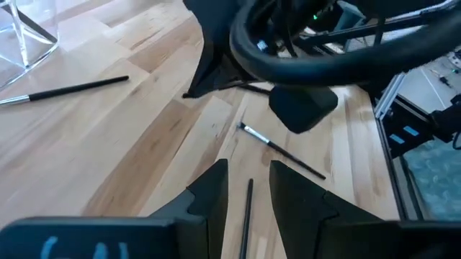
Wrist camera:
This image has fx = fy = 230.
The remaining forward travel before the fingers are even with the slim dark brush located at (245, 216) is 4.5 in.
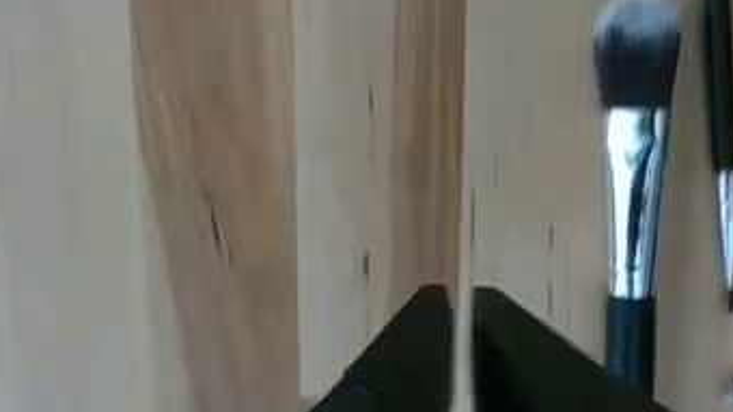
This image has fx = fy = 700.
The remaining forward travel before the fingers are even with the silver-ferruled brush located at (637, 175) is 2.8 in.
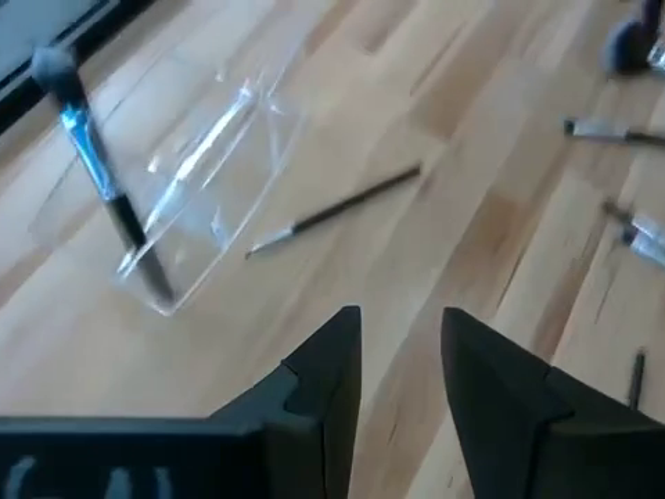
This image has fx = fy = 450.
The remaining forward travel before the fingers are even with the holder located at (198, 180) is 8.6 in.
